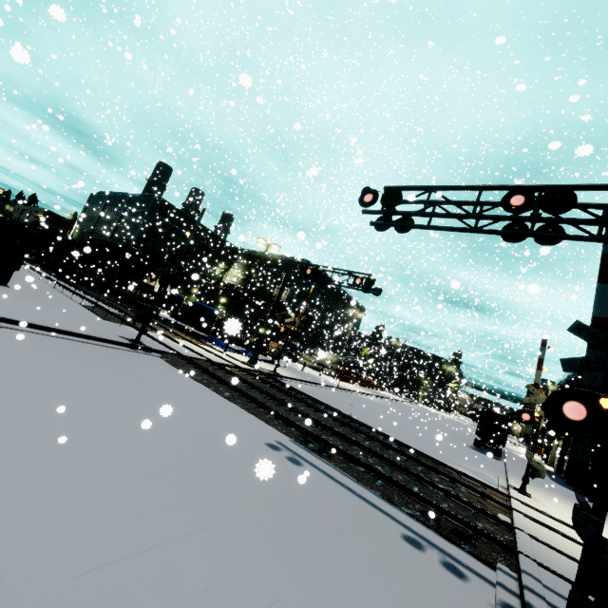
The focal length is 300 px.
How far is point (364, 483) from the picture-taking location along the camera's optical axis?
28.7 ft

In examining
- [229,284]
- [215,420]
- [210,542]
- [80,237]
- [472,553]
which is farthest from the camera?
[80,237]

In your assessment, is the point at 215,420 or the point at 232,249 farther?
the point at 232,249

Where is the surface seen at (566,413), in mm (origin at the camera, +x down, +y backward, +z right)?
(1882, -5215, 4506)

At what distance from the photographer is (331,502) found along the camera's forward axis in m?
6.87

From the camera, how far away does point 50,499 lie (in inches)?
157

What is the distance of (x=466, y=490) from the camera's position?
11.8m

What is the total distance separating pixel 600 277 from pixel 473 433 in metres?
47.1

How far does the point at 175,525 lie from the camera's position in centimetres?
436

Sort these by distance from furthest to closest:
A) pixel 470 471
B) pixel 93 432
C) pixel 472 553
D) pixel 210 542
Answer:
pixel 470 471 → pixel 472 553 → pixel 93 432 → pixel 210 542

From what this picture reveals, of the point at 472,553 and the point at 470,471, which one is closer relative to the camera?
the point at 472,553

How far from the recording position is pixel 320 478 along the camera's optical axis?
26.1ft

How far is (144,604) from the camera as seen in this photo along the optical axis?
3119 mm

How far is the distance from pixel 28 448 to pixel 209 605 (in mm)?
3761

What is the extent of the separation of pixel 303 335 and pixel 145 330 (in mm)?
35470

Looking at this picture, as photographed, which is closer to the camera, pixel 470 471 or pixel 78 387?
pixel 78 387

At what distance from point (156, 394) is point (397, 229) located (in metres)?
9.82

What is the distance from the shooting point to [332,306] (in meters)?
55.0

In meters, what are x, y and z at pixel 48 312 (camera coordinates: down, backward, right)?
(0.38, -14.36, -12.05)

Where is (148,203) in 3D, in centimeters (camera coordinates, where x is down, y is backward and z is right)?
(-1418, -4300, -2197)

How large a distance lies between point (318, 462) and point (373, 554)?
366 centimetres

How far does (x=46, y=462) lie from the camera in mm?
4656

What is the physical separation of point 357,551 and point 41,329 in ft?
42.4
